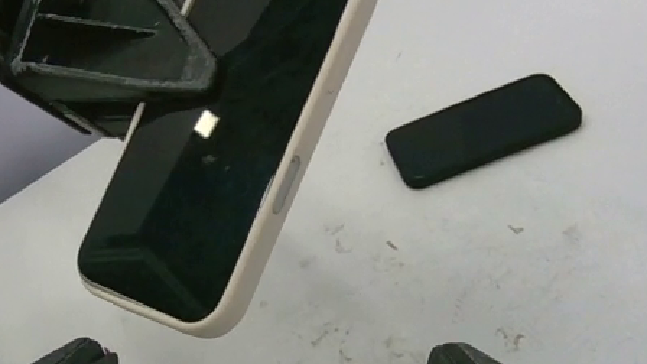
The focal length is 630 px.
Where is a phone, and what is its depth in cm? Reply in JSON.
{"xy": [526, 111], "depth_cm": 51.8}
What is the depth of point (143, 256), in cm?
20.6
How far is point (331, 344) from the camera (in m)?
0.45
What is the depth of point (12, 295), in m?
0.61
